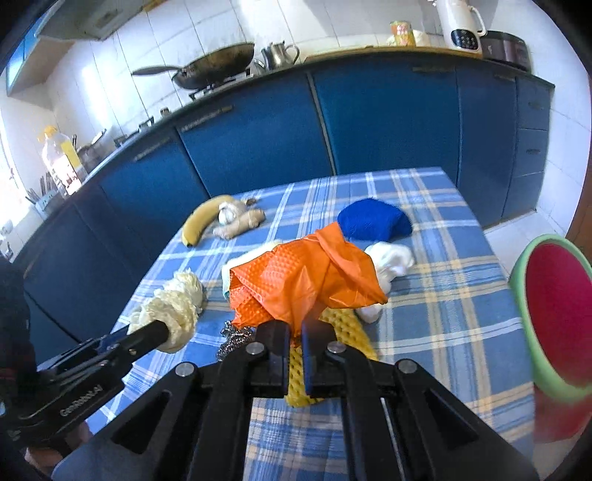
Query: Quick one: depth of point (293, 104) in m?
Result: It's roughly 0.501 meters from the lens.
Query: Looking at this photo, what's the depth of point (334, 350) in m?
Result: 0.077 meters or so.
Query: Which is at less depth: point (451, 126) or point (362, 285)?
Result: Point (362, 285) is the nearer one.
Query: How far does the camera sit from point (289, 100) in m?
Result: 0.493 meters or so.
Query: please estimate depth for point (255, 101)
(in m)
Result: I'd estimate 0.490 meters.
